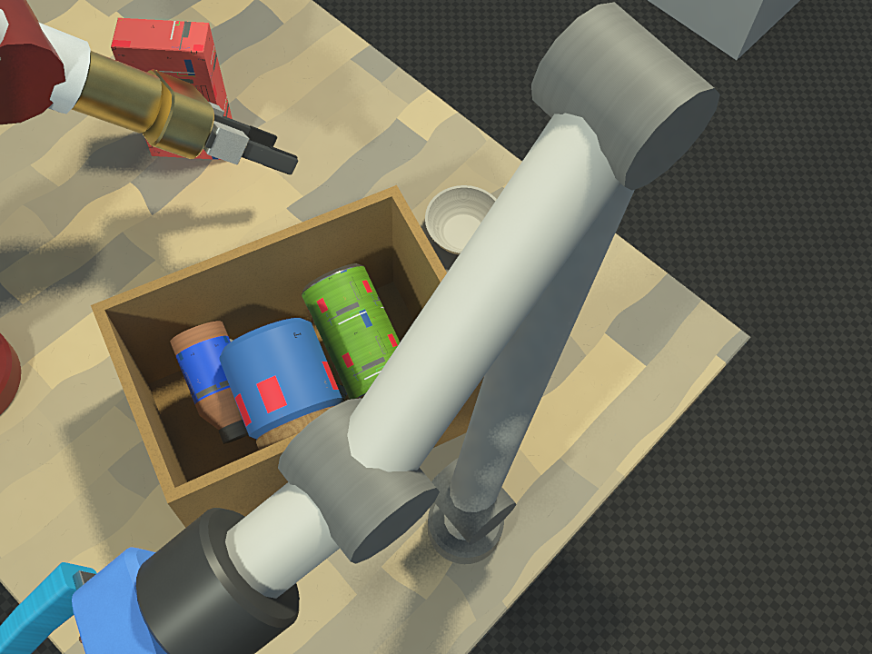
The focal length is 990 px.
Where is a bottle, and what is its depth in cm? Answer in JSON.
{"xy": [209, 378], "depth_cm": 89.5}
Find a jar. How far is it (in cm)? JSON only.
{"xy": [279, 380], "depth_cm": 84.1}
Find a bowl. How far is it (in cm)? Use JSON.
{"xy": [457, 215], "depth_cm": 112.5}
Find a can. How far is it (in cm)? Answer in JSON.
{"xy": [351, 325], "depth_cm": 91.4}
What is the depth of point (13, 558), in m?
0.943
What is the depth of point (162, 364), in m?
1.003
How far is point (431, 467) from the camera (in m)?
0.996
